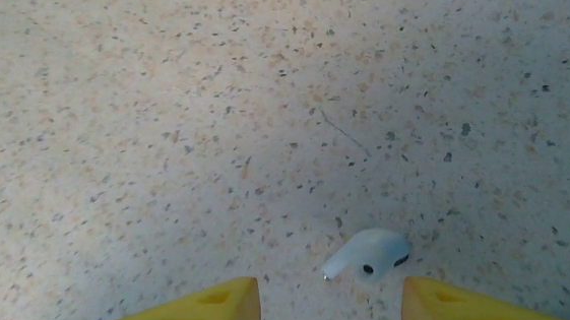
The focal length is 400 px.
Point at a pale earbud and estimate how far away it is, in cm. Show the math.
Pixel: (367, 252)
Edge pixels: (351, 237), (379, 278)
Size in pixels = √((379 - 351)² + (278 - 237)²) = 50 px
True size ≈ 1.7 cm
Depth = focal length × true size / size in pixels = 400 × 1.7 / 50 = 13.6 cm
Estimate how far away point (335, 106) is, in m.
0.16
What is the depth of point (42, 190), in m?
0.20
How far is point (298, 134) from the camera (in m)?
0.16
